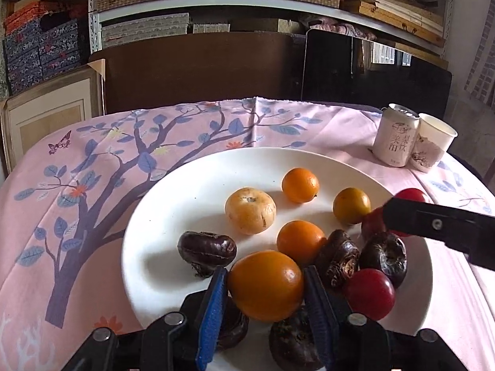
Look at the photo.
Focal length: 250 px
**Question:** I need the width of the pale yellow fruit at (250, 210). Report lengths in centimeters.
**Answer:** 3.9 centimeters

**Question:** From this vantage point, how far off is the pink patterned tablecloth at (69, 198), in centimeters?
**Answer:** 23.8 centimeters

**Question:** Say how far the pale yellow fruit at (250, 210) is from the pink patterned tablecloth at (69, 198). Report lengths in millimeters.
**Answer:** 241 millimeters

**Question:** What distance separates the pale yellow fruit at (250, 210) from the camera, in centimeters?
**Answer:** 19.6 centimeters

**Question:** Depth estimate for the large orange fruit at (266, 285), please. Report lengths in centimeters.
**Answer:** 10.8 centimeters

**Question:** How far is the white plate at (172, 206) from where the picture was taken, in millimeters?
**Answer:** 217 millimeters

